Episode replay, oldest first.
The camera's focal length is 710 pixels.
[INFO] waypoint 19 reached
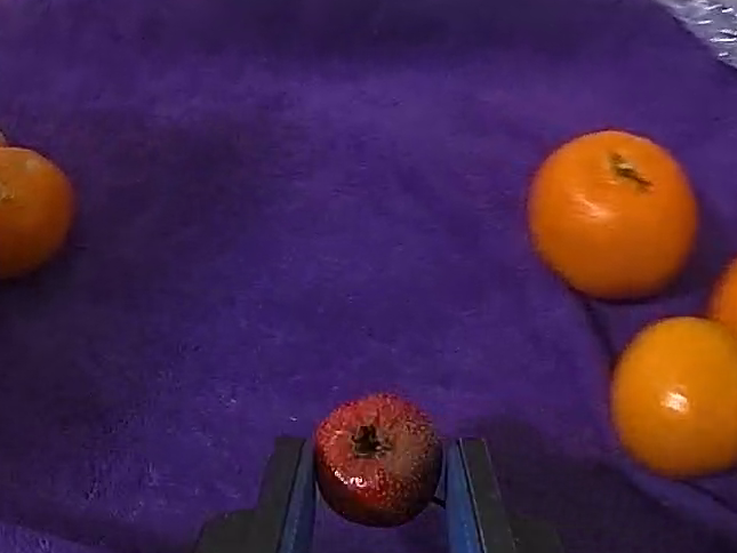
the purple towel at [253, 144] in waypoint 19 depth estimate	22.3 centimeters.
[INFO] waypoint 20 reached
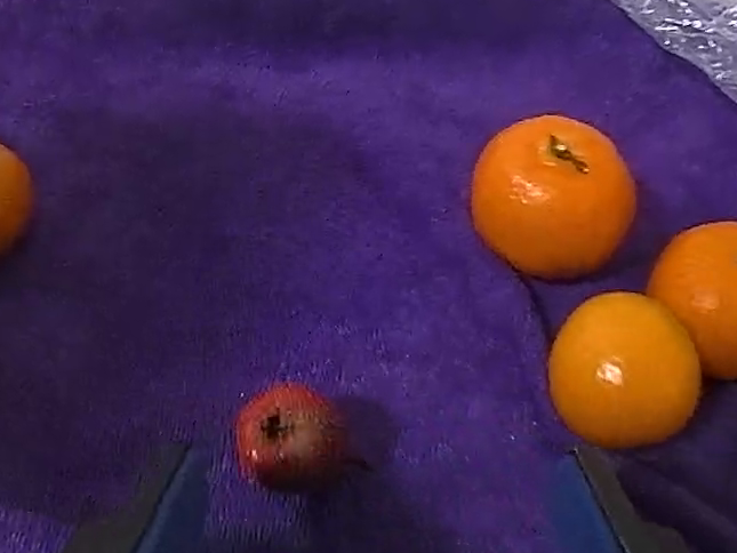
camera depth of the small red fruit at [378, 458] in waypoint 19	11.4 centimeters.
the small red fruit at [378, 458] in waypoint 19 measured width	2.1 centimeters.
